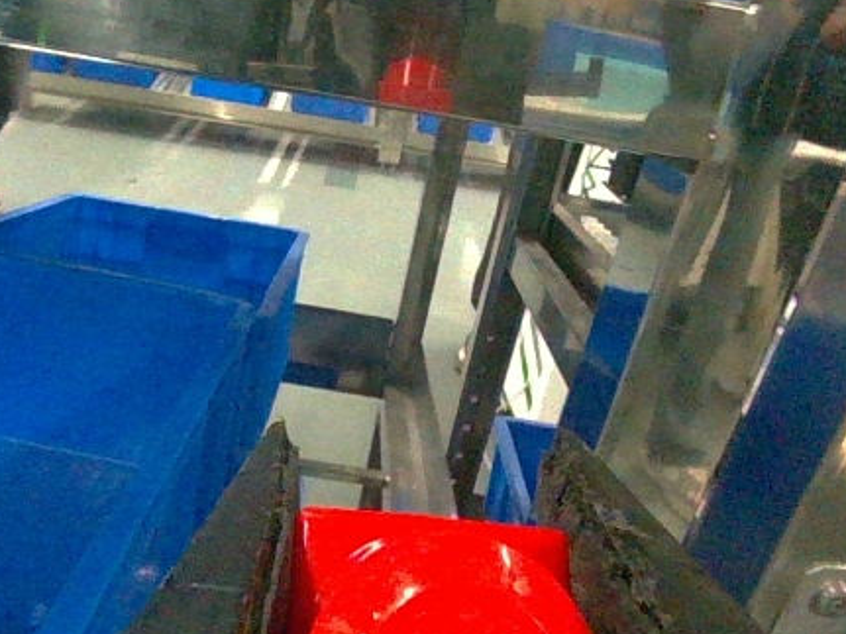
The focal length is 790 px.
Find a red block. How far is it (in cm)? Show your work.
Location: (436, 619)
Opposite edges: (291, 615), (583, 615)
Span in pixels = 583 − 291 = 292 px
True span ≈ 2.8 cm
Depth = focal length × true span ÷ span in pixels = 790 × 2.8 ÷ 292 = 7.6 cm
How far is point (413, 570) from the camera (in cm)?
7.5
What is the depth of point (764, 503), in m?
0.293
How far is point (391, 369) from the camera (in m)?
1.040
